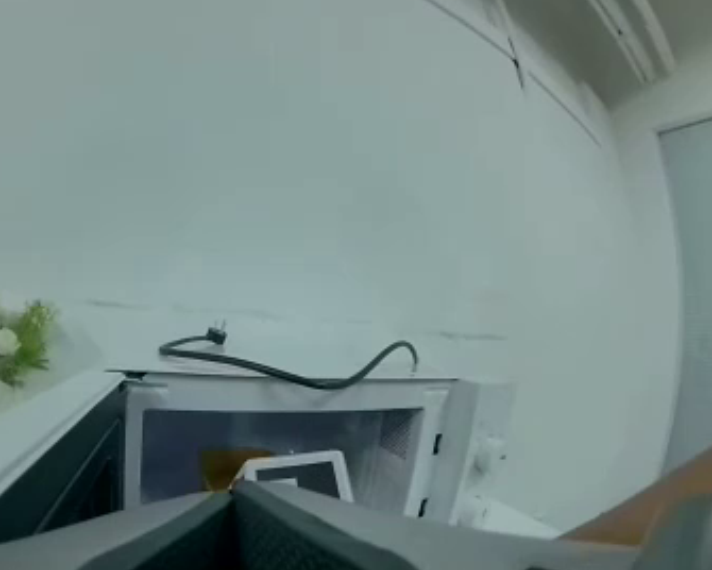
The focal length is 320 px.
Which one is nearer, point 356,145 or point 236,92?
point 236,92

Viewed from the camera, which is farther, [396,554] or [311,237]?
[311,237]

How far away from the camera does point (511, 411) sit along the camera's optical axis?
39.4 centimetres

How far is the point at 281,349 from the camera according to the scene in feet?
1.885

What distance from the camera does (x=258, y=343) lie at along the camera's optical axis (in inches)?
21.66

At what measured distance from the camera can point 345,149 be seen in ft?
2.335

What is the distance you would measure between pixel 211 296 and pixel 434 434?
0.402 metres

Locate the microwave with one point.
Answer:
[290,420]

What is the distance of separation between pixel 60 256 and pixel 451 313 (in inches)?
33.80

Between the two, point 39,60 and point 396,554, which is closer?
point 396,554

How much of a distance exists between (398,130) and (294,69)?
0.291 meters

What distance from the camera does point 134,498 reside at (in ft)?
0.557

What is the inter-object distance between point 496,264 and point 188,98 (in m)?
0.894

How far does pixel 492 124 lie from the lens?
1.075 m

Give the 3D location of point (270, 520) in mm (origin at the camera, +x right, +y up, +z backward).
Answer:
(-20, -67, -75)

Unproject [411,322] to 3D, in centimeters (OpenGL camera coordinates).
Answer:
(12.8, -8.3, -76.4)

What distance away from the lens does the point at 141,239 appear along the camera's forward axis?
0.452 meters

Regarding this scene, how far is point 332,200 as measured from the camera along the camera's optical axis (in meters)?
0.675
